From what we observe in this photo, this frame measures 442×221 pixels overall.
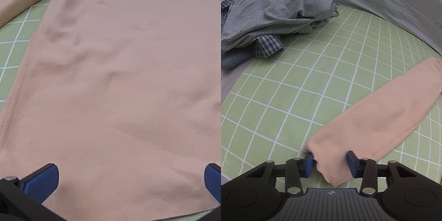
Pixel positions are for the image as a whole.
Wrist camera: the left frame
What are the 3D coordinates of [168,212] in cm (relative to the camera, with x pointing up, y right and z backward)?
(-7.6, 4.2, -15.1)

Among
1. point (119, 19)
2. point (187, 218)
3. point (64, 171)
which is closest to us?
point (187, 218)

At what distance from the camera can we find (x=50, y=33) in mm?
254

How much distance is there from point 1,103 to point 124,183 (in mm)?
144

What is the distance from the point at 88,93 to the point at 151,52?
0.089 metres

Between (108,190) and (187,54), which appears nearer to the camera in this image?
(108,190)

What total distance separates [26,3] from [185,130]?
0.964 ft

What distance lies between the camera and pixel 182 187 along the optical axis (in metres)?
0.160

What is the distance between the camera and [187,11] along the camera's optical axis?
12.08 inches

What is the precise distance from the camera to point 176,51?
249mm

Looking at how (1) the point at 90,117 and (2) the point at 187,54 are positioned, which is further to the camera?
(2) the point at 187,54

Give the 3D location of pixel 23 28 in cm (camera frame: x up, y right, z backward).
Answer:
(11.4, -12.4, -28.4)

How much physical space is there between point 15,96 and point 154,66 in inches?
5.72

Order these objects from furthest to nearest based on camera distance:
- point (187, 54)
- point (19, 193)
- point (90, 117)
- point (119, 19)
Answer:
point (119, 19) > point (187, 54) > point (90, 117) > point (19, 193)

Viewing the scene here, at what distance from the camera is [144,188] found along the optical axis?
0.161 m

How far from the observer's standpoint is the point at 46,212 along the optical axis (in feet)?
0.216

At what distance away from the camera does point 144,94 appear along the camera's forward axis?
21.1 centimetres

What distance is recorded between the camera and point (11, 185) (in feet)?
0.269

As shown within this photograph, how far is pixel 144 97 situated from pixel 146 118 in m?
0.023

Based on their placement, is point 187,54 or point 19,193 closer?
point 19,193

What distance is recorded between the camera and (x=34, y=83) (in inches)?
8.76

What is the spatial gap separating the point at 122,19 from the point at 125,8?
0.032 m

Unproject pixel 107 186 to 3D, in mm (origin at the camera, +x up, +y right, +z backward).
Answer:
(-57, -3, -163)
